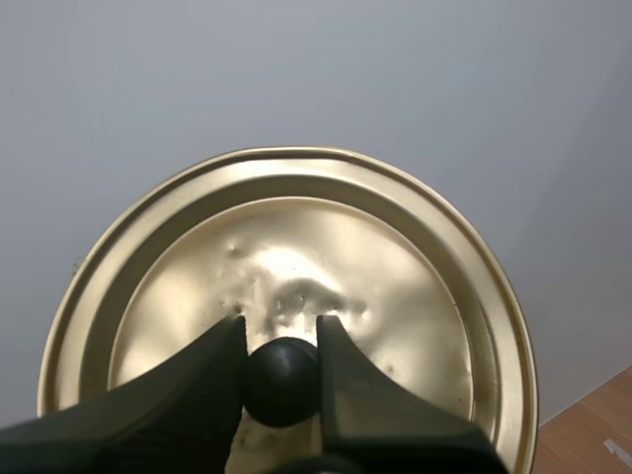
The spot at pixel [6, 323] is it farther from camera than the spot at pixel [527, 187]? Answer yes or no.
No.

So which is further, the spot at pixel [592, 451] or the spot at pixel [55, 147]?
That's the spot at pixel [592, 451].

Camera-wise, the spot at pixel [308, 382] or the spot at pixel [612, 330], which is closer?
The spot at pixel [308, 382], I think.

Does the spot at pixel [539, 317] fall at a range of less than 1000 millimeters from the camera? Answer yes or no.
Yes.

